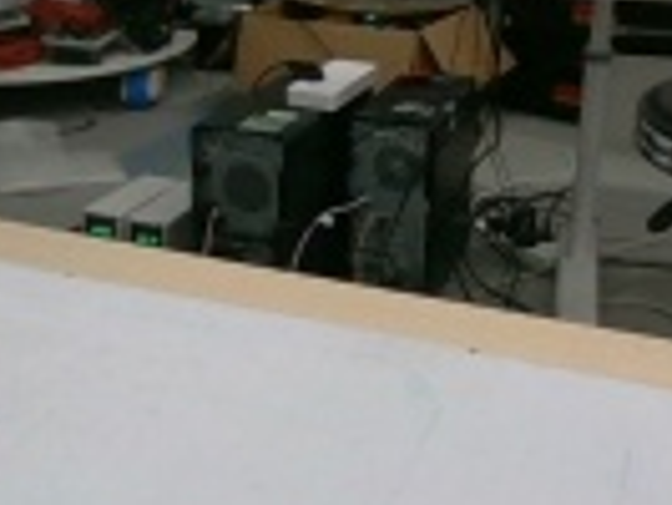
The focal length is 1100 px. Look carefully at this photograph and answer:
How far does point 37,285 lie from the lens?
52.0 cm

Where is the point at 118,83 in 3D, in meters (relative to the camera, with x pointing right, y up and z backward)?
(-0.649, 0.506, -3.240)

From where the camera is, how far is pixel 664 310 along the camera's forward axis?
77.09 inches

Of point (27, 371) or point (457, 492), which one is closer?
point (457, 492)

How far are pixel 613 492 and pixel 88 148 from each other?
2536 millimetres

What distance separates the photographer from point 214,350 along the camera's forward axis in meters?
0.464

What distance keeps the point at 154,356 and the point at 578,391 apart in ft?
0.565

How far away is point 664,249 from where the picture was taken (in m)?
2.203

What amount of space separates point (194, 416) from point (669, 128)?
774 millimetres

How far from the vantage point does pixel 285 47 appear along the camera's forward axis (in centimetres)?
284.8

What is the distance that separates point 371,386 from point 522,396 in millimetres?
59

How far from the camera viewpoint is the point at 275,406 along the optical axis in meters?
0.424

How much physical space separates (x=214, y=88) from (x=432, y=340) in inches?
114.85

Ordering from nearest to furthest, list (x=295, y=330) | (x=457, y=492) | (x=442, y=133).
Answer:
(x=457, y=492) → (x=295, y=330) → (x=442, y=133)

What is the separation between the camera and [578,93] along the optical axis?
117.08 inches

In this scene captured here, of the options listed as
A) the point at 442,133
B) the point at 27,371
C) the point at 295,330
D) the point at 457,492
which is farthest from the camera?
the point at 442,133

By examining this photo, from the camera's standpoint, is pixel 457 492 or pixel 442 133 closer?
pixel 457 492

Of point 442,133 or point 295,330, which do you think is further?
point 442,133

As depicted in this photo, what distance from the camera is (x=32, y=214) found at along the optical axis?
2.379 m

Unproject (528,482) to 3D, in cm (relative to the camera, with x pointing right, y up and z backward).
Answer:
(6.5, -7.8, -38.2)

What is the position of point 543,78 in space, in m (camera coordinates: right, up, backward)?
(0.565, 0.480, -3.015)

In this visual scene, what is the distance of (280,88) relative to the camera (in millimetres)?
1898

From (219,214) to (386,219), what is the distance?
0.981 feet
